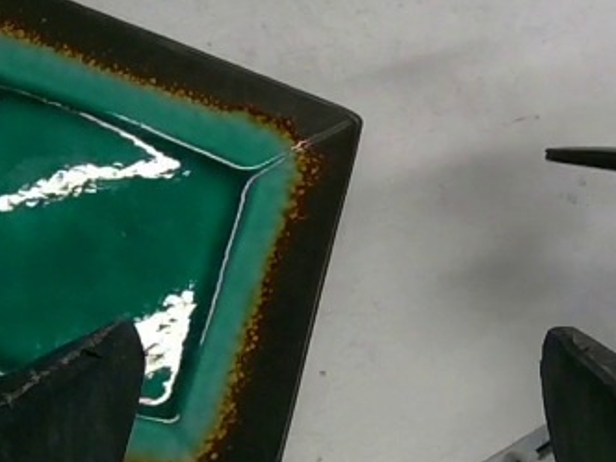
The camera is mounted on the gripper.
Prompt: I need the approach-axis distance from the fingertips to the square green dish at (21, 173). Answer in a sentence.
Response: Counting only the direction the gripper points, the square green dish at (21, 173) is ahead of the jaw tips by 0.136 meters.

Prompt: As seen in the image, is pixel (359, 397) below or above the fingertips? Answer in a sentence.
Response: In the image, pixel (359, 397) is below the fingertips.

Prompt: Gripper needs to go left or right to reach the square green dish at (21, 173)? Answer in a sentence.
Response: Compared with the jaws, the square green dish at (21, 173) is off to the left.

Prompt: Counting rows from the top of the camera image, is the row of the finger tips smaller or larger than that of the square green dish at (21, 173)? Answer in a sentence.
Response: The row number is larger for the finger tips.

